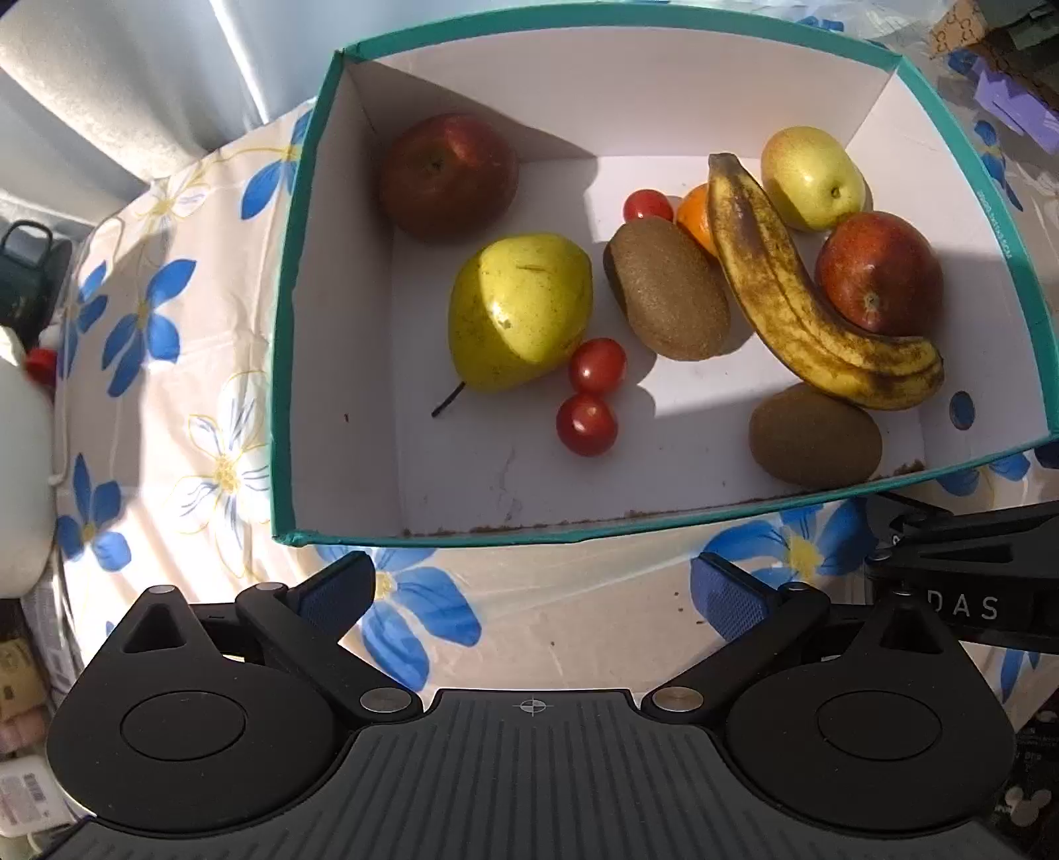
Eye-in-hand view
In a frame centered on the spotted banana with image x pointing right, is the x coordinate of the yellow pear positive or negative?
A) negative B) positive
A
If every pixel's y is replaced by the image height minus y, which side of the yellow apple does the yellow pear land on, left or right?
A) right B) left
B
